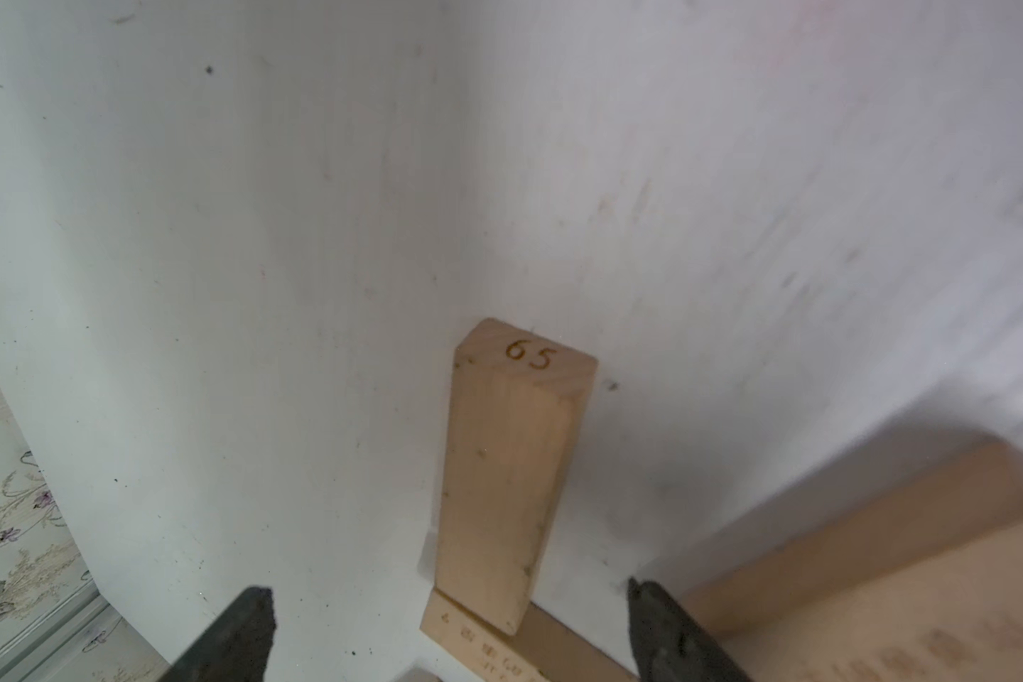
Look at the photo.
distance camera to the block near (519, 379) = 8.4 centimeters
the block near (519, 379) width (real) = 2.5 centimeters
